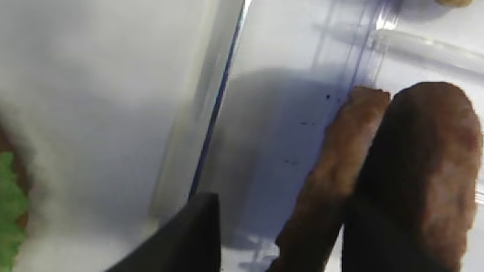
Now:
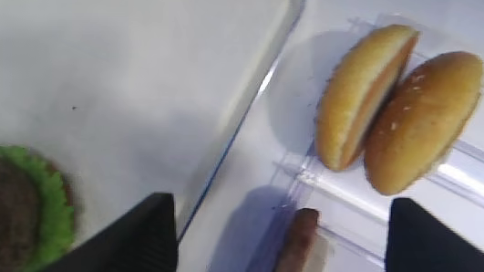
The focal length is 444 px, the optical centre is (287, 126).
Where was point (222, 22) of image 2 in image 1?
out of view
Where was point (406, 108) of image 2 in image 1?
out of view
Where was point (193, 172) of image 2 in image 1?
[191, 66]
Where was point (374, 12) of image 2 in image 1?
out of view
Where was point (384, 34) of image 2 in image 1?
out of view
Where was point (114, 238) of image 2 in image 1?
on the gripper
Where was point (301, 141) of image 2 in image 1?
out of view
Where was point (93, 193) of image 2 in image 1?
[41, 127]
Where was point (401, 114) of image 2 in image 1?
out of view
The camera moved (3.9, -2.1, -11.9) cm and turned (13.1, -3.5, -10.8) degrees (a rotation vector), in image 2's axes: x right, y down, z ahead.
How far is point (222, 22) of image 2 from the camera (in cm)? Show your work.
Same point in image 1: out of view, so can't triangulate
Depth ≈ 33.3 cm
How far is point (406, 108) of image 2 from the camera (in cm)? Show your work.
Same point in image 1: out of view, so can't triangulate
Depth ≈ 23.6 cm
